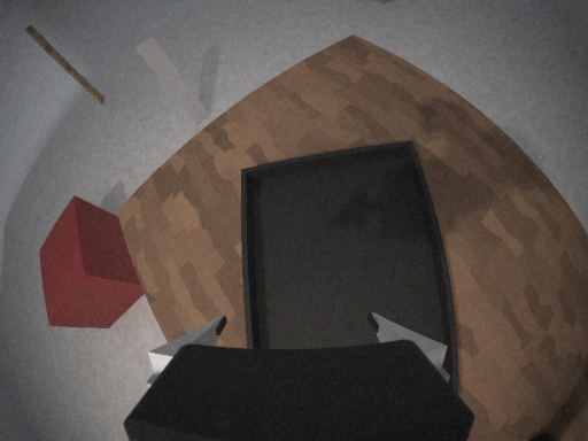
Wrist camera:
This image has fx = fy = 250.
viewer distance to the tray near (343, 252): 9.5 inches
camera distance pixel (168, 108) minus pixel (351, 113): 54.7 inches
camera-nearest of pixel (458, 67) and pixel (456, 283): pixel (456, 283)
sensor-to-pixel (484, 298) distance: 7.6 inches
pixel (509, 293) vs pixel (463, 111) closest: pixel (509, 293)
